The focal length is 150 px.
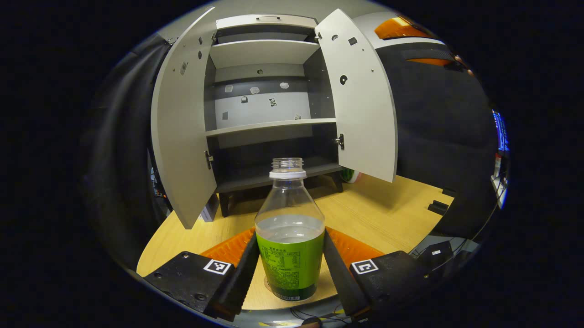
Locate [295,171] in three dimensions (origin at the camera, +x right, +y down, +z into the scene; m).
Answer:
(0.004, 0.005, 0.123)

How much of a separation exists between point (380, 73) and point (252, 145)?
2.035ft

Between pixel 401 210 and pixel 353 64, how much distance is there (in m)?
0.554

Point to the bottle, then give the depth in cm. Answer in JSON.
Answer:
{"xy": [289, 230], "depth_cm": 10.2}

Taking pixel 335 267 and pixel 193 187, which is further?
pixel 193 187

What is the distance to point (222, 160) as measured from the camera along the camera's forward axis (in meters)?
0.617

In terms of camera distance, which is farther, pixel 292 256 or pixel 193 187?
pixel 193 187

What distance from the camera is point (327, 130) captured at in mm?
580

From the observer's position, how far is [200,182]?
0.299m

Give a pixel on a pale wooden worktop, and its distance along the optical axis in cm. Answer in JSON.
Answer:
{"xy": [378, 214], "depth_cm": 38.3}

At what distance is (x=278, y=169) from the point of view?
0.408 ft

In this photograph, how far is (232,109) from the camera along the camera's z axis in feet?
2.033

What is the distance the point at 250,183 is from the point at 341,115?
0.411m

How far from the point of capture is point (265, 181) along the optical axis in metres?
0.486

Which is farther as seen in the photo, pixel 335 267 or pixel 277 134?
pixel 277 134

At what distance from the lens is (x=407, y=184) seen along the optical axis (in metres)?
0.517

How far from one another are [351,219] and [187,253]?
0.430 m

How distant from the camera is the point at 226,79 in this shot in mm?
562

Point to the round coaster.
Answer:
(266, 285)

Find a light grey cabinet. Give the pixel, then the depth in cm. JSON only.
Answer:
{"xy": [262, 98], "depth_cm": 64.5}

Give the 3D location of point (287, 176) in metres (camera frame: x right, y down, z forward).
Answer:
(-0.003, 0.010, 0.119)
